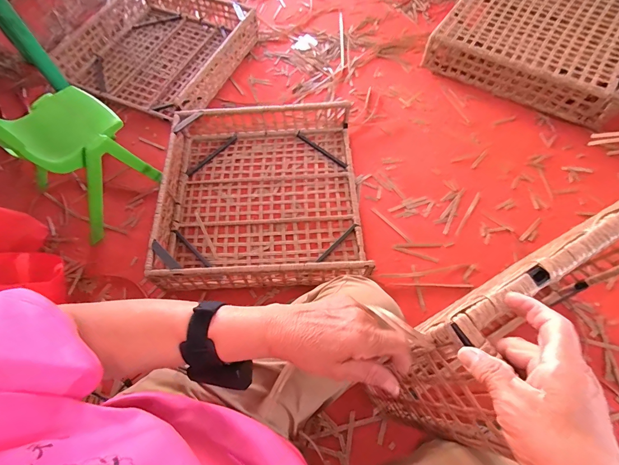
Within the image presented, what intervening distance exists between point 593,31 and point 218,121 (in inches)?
55.33

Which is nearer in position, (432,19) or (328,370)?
(328,370)

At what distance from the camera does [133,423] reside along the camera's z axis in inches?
9.23

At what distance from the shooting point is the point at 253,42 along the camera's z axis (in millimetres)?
1400

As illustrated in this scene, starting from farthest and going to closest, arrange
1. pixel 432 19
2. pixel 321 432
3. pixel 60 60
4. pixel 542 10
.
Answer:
pixel 432 19
pixel 542 10
pixel 60 60
pixel 321 432

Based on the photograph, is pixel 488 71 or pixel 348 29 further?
pixel 348 29

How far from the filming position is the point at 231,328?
302 millimetres

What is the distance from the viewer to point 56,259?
74.8 cm

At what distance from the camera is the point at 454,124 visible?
124.7cm

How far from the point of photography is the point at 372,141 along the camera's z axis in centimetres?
121.0

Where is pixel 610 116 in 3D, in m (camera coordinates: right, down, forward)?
(1.070, -0.410, 1.211)

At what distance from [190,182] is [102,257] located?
379 millimetres

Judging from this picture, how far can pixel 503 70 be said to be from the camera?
1216 mm

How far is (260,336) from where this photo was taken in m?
0.296

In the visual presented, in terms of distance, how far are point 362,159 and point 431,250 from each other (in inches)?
16.00

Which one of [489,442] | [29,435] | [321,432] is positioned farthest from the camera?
[321,432]

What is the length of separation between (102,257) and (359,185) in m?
0.893

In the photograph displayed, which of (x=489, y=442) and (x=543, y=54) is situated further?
(x=543, y=54)

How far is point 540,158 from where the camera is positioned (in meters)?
1.178

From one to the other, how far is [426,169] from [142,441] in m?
1.142

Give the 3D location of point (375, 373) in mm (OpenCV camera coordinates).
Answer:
(61, 133, 294)

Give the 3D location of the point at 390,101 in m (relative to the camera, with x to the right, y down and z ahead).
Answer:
(0.319, -0.520, 1.304)

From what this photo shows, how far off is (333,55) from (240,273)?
109.5cm
